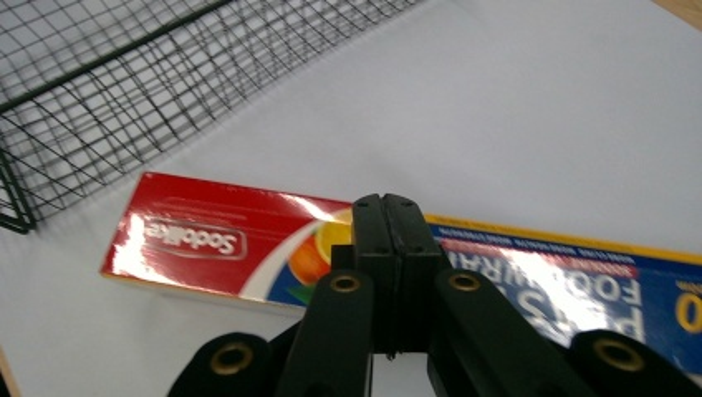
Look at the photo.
box (x, y): (250, 248)
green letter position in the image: not found
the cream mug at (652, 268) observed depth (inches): not visible
